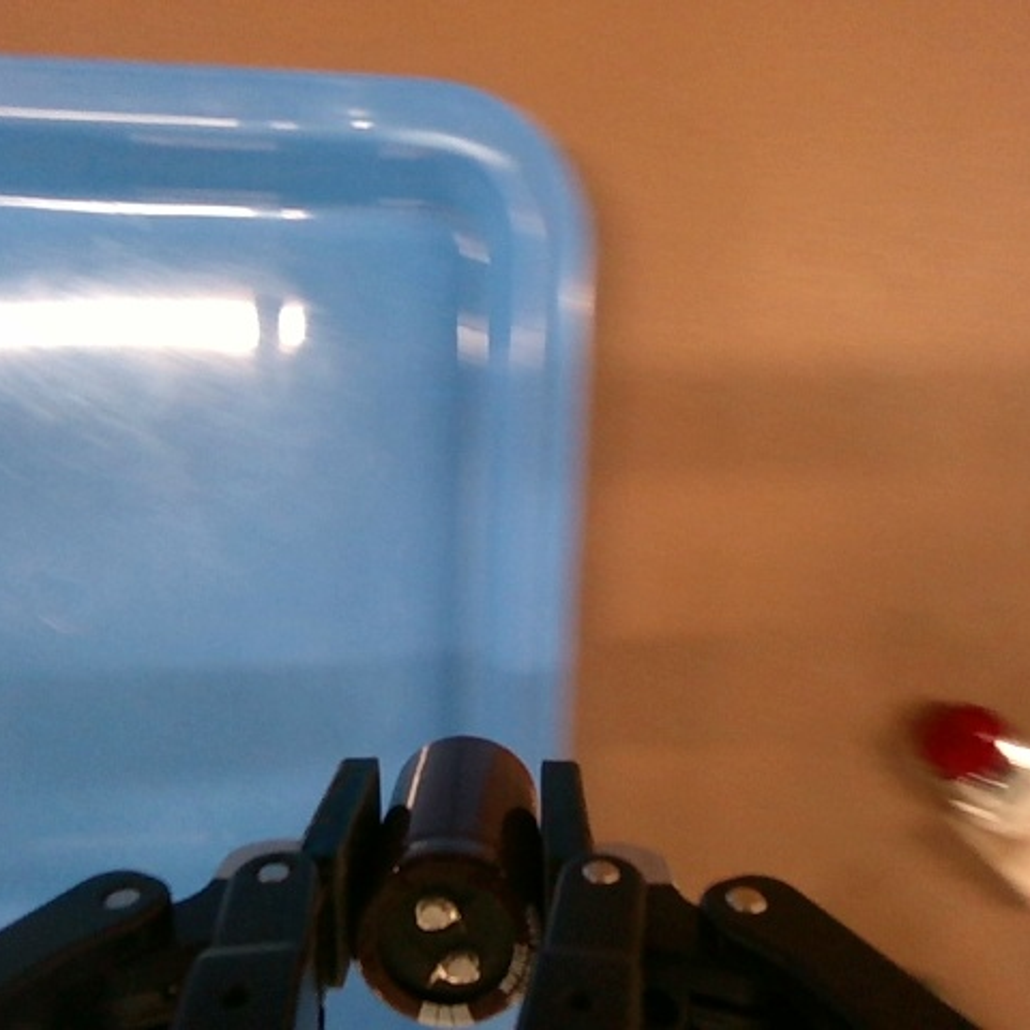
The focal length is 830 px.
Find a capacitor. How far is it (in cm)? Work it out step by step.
Location: (451, 913)
Endpoints: (383, 865), (537, 901)
Span in pixels = √((537 - 383)² + (901 - 865)²) = 158 px
True span ≈ 2.4 cm
Distance from the camera = focal length × true span / span in pixels = 830 × 2.4 / 158 = 12.6 cm
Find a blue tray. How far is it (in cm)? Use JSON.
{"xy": [198, 359], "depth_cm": 22.3}
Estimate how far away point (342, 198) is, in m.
0.215
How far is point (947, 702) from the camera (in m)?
0.255
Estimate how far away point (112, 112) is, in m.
0.187
